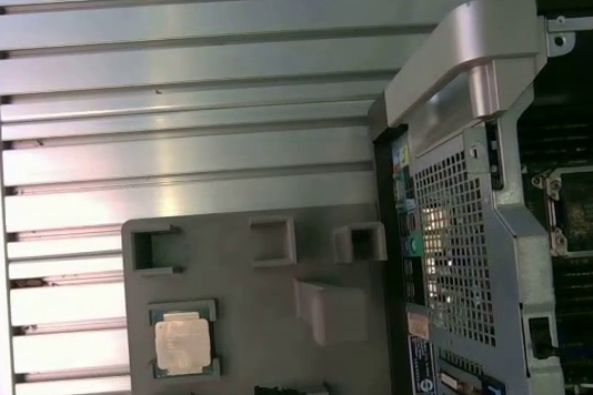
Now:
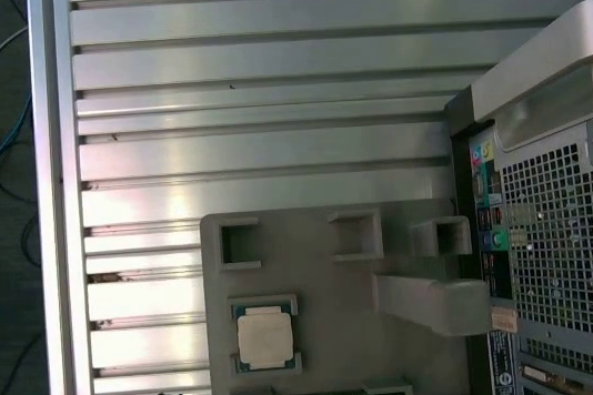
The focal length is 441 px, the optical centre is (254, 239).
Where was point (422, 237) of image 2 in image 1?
[340, 243]
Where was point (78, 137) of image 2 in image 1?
[2, 142]
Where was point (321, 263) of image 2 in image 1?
[243, 268]
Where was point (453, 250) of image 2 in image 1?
[373, 256]
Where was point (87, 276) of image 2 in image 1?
[10, 282]
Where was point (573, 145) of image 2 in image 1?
[462, 152]
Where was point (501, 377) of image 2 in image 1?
[422, 384]
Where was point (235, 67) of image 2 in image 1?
[160, 72]
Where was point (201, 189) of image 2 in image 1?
[126, 194]
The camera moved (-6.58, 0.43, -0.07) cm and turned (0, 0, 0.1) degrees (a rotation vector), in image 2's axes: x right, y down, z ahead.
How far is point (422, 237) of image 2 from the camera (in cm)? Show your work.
Same point in image 1: (340, 243)
Lens distortion: small
Without the rotation = (340, 243) rotated by (0, 0, -0.1) degrees = (340, 243)
Shift in x = 340 - 422 = -82 px
Pixels from centre = 340 - 254 = 86 px
Depth = (focal length * move right - pixels from centre * move ahead) / shift = (441 * (-6.58) - 86 * (-0.07)) / (-82) = (-2901.78 - (-6.02)) / (-82) = -2895.76 / (-82) = 35.3 cm
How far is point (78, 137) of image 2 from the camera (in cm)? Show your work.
Same point in image 1: (2, 142)
Lens distortion: small
Without the rotation = (2, 142) rotated by (0, 0, -0.1) degrees = (2, 142)
Shift in x = 2 - 78 = -76 px
Pixels from centre = 2 - 254 = -252 px
Depth = (focal length * move right - pixels from centre * move ahead) / shift = (441 * (-6.58) - (-252) * (-0.07)) / (-76) = (-2901.78 - 17.64) / (-76) = -2919.42 / (-76) = 38.4 cm
